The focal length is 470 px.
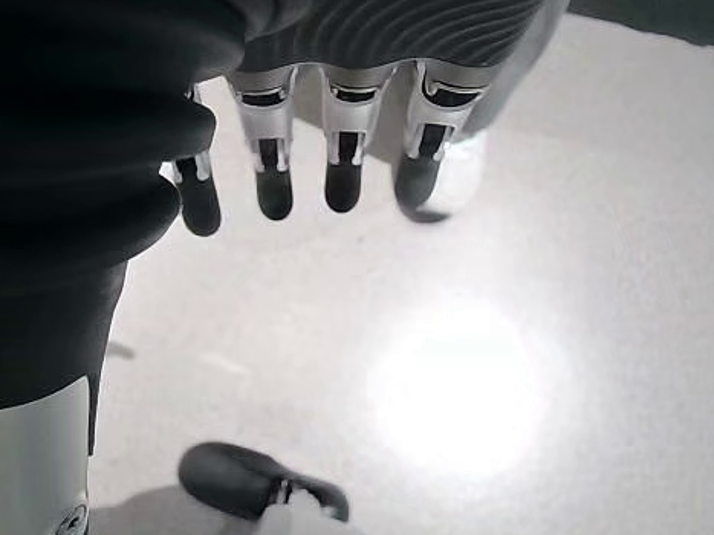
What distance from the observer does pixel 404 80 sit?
0.618 metres

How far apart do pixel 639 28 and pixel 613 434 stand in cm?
53.6

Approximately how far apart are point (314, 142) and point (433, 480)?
416mm

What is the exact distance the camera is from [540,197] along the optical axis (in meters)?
0.608

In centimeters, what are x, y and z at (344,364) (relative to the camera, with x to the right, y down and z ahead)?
(-1.5, 11.3, 53.3)

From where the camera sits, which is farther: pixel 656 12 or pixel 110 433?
pixel 656 12

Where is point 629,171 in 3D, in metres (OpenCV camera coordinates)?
(0.340, -0.118, 0.632)

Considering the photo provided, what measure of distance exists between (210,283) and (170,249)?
0.062 m

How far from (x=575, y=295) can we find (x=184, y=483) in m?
0.495

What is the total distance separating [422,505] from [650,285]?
377 mm

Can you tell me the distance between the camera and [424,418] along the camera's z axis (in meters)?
0.532

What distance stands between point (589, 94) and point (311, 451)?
1.874 feet

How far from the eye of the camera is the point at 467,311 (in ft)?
1.852

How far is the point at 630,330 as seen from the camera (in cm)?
58.5

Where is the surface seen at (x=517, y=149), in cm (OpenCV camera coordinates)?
(20.0, -14.7, 61.9)

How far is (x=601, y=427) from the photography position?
55.5cm

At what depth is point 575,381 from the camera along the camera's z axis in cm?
56.3

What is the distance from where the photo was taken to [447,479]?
0.521m

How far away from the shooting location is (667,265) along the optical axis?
610 millimetres
